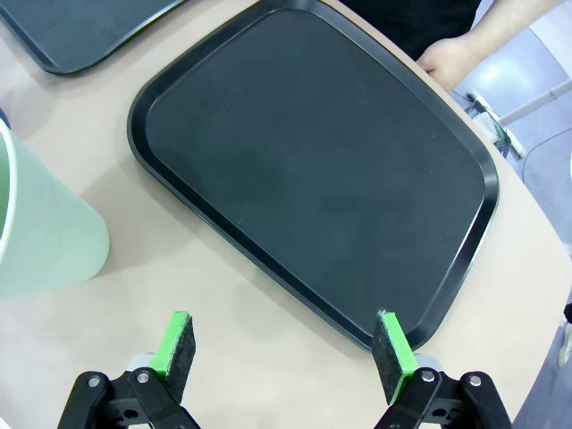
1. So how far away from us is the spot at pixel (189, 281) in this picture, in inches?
9.7 in or so.
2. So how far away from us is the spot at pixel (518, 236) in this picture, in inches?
13.0 in or so.
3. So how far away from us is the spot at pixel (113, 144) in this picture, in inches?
9.8 in or so.
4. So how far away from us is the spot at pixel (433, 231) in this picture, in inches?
11.7 in or so.
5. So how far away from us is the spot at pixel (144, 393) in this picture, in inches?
3.0 in or so.
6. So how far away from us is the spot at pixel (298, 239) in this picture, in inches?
10.5 in or so.
